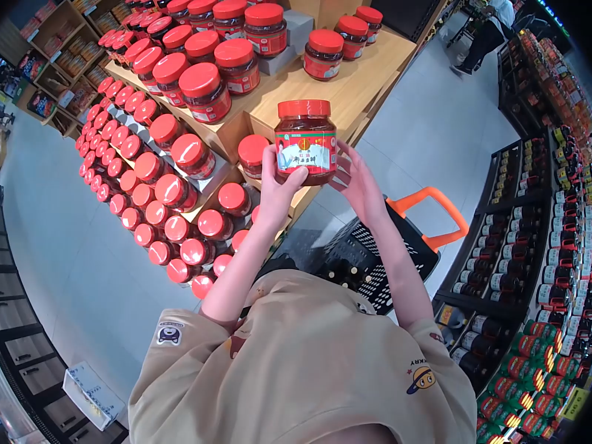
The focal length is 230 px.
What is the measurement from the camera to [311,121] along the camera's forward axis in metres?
0.277

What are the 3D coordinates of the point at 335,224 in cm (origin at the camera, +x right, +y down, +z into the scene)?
(25.5, 1.5, 147.4)

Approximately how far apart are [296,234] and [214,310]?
1.107m

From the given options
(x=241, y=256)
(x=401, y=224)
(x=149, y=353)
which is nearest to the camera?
(x=149, y=353)

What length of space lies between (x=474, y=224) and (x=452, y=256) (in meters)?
0.339

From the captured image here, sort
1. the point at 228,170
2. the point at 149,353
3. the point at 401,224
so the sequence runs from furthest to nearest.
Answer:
the point at 401,224 > the point at 228,170 > the point at 149,353

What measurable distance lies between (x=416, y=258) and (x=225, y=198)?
0.841m

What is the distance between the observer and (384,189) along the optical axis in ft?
4.927

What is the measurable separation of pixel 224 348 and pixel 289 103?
322 millimetres

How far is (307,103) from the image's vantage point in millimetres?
262

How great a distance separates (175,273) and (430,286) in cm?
173.9

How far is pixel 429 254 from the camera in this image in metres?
0.852

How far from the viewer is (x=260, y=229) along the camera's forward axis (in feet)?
1.039

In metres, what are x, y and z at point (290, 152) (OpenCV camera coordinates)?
(-0.006, -0.086, 0.272)

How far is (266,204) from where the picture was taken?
1.029ft

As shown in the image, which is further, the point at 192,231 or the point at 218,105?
the point at 192,231

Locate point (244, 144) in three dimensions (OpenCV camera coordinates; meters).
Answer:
(-0.114, -0.176, 0.487)

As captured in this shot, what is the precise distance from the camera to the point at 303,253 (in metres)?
1.412

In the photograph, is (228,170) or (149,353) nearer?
(149,353)

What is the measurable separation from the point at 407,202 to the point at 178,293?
128.0 cm

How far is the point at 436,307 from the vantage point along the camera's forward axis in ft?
4.509

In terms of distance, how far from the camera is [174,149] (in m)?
0.428
